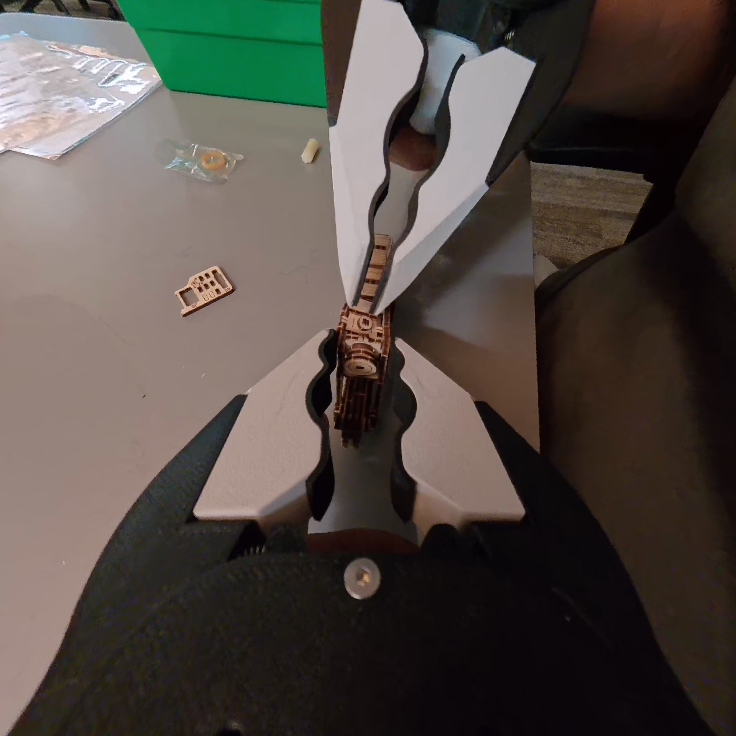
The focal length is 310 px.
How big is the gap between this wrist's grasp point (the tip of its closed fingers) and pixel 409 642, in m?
0.121

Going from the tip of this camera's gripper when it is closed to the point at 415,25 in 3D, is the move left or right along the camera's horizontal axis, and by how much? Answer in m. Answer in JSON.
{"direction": "right", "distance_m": 0.018}

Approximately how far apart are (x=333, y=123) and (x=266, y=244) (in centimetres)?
14.3

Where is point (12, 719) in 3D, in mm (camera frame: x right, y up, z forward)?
(-138, -137, 120)

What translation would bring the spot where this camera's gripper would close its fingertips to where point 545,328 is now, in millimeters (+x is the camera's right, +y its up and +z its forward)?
(122, 13, 59)

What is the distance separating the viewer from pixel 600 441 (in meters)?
0.149

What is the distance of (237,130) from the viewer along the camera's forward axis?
12.25 inches

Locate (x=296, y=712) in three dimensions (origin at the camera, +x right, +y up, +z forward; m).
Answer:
(-0.009, -0.042, 0.038)

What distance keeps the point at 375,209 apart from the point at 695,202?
6.32 inches

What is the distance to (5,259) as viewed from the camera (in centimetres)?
23.1

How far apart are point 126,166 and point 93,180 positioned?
0.098ft

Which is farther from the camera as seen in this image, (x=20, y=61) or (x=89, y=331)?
(x=20, y=61)

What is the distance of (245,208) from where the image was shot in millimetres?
258

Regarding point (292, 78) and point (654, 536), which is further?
point (292, 78)

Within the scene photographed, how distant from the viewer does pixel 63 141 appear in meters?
0.301

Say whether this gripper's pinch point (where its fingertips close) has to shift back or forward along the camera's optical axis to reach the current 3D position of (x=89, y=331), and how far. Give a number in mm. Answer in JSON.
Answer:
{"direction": "forward", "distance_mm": 49}

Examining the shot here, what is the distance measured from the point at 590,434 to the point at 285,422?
0.497ft

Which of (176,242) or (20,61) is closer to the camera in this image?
(176,242)

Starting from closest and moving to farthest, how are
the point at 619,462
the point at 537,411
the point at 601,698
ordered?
the point at 601,698 → the point at 619,462 → the point at 537,411

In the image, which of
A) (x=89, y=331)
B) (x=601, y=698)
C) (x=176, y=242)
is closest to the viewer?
(x=601, y=698)

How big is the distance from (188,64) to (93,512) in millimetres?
422

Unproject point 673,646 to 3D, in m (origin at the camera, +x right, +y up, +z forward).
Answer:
(0.107, -0.097, 0.108)

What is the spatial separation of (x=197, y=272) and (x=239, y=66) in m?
0.248

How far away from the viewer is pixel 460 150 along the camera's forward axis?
113mm

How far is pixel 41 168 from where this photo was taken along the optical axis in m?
0.282

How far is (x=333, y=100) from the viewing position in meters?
0.110

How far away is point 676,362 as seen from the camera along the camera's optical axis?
0.141m
